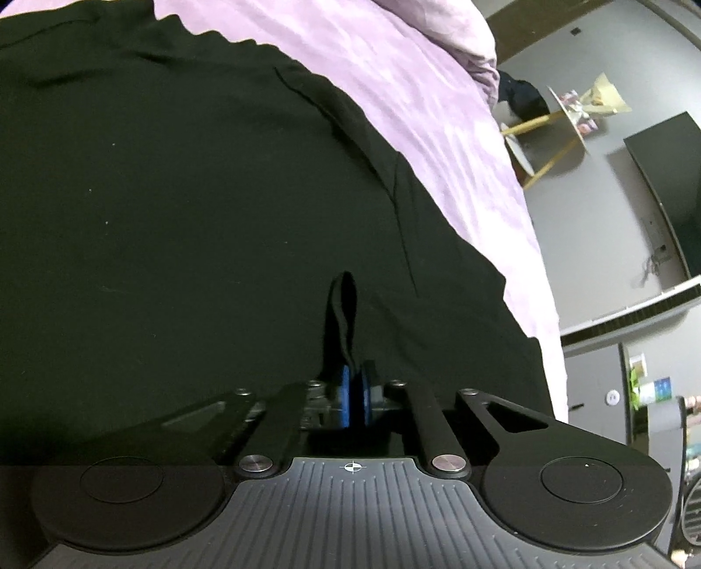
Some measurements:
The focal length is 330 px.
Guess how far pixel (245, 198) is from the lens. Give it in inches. Pixel (245, 198) sits about 5.7 inches away.
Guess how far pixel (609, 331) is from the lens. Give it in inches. Pixel (609, 331) sits about 41.9 inches away.
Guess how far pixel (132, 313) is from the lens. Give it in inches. Pixel (132, 313) sits about 3.9 inches away.
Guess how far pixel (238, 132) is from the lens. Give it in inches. Pixel (238, 132) sits about 6.0 inches away.
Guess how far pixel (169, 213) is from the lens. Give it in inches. Pixel (169, 213) sits about 4.7 inches away.
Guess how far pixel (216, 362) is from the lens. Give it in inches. Pixel (216, 362) sits about 4.5 inches away.
